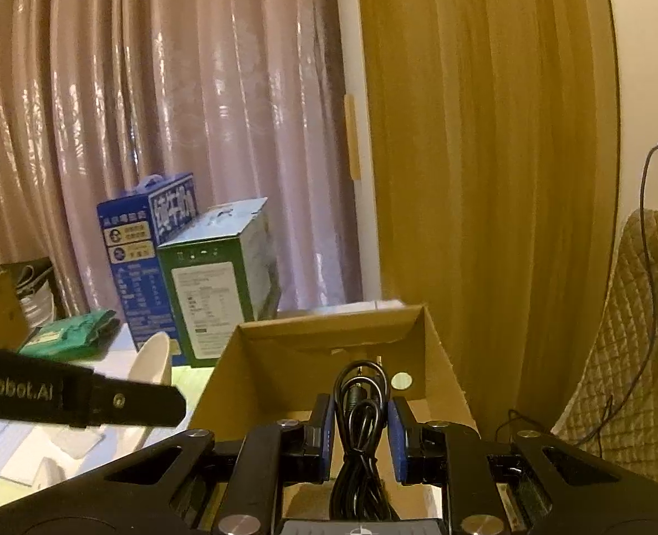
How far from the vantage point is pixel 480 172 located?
682mm

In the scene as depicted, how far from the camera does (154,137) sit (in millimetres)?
1446

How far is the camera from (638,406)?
527mm

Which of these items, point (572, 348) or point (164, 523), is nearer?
point (164, 523)

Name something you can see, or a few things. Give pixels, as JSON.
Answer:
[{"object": "cable", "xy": [362, 422]}]

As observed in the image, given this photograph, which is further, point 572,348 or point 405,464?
point 572,348

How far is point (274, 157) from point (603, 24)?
1157 millimetres

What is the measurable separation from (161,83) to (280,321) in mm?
1324

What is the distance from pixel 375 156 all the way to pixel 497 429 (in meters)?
0.674

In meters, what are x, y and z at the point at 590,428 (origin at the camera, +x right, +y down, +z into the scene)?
(0.513, 0.309, 0.654)

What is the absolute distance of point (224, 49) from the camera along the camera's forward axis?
135.3cm

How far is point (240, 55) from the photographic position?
53.46 inches

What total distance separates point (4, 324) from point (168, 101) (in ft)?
3.332

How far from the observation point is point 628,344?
0.582 meters

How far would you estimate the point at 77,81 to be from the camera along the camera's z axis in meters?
1.346

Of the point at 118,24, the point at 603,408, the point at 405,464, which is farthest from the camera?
the point at 118,24

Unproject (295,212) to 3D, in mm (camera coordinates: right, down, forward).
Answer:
(-126, -203, 1526)

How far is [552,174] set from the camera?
26.74 inches
